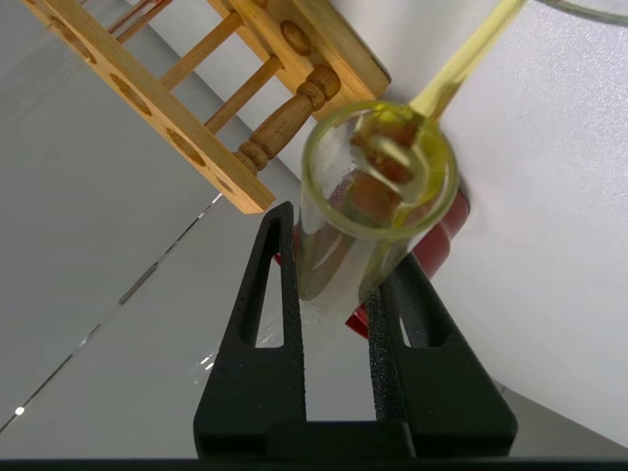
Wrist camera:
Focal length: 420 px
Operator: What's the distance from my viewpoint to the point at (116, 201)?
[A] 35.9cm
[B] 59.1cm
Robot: [A] 35.9cm
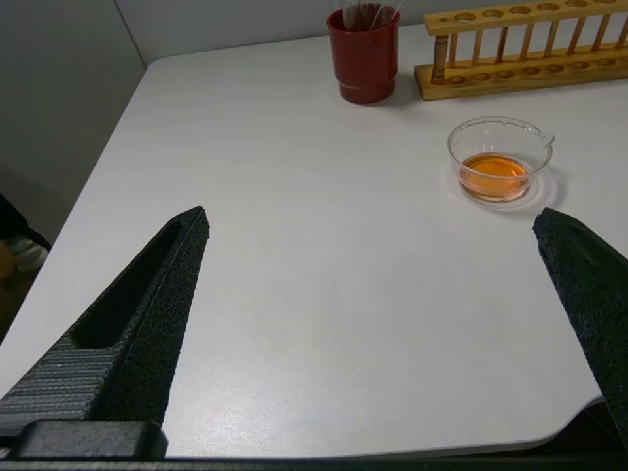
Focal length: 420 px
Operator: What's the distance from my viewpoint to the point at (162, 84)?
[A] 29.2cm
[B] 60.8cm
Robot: [B] 60.8cm
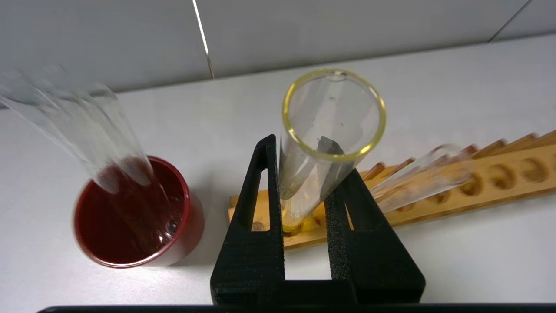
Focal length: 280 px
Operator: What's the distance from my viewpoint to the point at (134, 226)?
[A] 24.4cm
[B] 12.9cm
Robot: [A] 24.4cm
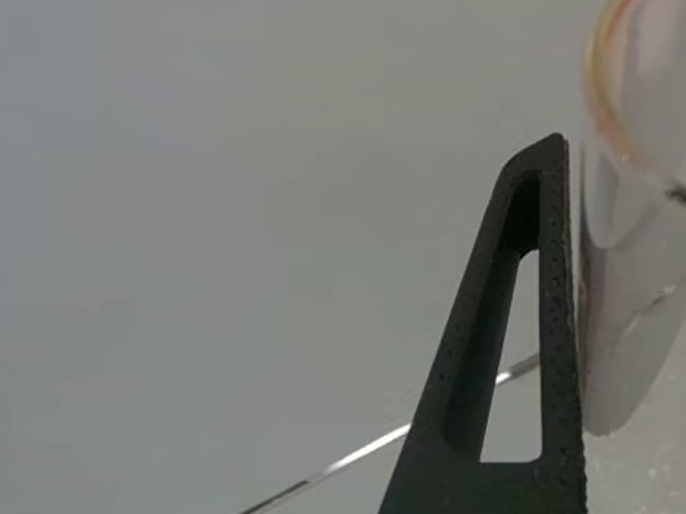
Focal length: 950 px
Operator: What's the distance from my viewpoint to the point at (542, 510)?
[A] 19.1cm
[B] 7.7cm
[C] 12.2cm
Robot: [B] 7.7cm
